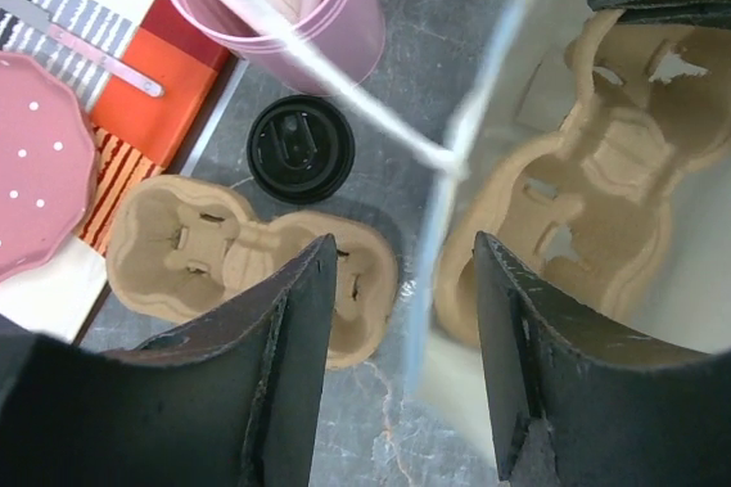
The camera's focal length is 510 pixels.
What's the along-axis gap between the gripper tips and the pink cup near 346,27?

188 millimetres

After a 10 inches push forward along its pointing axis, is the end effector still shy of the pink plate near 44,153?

no

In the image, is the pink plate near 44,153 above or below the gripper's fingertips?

above

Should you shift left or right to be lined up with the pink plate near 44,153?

left

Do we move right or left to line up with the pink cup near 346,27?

left

